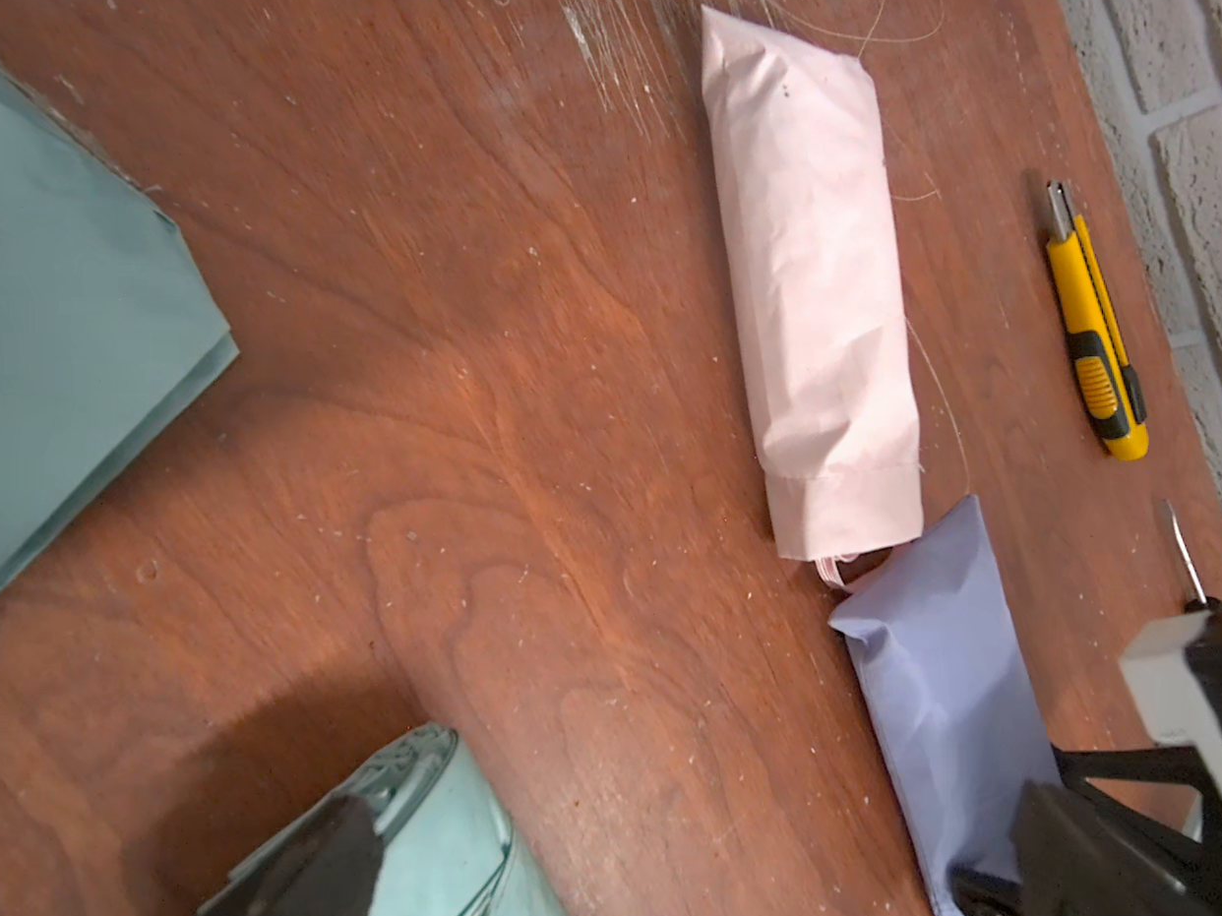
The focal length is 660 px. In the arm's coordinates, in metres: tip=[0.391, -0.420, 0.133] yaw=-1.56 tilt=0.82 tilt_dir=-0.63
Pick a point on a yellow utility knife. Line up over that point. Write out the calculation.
Yellow utility knife: at (1097, 329)
Spot straight below the gripper: (486, 684)
Gap right in the image ≈ 0.319 m
Gap up in the image ≈ 0.148 m
Image right, in the arm's axes = (cos(yaw), sin(yaw)) = (cos(-1.56), sin(-1.56)) = (0.011, -1.000)
Image up, in the arm's axes = (-sin(yaw), cos(yaw)) = (1.000, 0.011)
Move = gap right × image right + gap up × image up = 0.319 × (0.011, -1.000) + 0.148 × (1.000, 0.011) = (0.152, -0.317) m
Goal = tip + move = (0.391, -0.420) + (0.152, -0.317) = (0.543, -0.737) m
Distance to move = √(0.152² + (-0.317)²) = 0.352 m
Lined up to begin with (within 0.02 m)? 0.352 ≥ 0.02, so no
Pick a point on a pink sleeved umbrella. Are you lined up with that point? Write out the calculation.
Pink sleeved umbrella: at (816, 290)
Spot straight below the gripper: (486, 684)
Gap right in the image ≈ 0.091 m
Gap up in the image ≈ 0.115 m
Image right, in the arm's axes = (cos(yaw), sin(yaw)) = (cos(-1.56), sin(-1.56)) = (0.011, -1.000)
Image up, in the arm's axes = (-sin(yaw), cos(yaw)) = (1.000, 0.011)
Move = gap right × image right + gap up × image up = 0.091 × (0.011, -1.000) + 0.115 × (1.000, 0.011) = (0.116, -0.090) m
Goal = tip + move = (0.391, -0.420) + (0.116, -0.090) = (0.507, -0.510) m
Distance to move = √(0.116² + (-0.090)²) = 0.147 m
Lined up (within 0.02 m)? 0.147 ≥ 0.02, so no
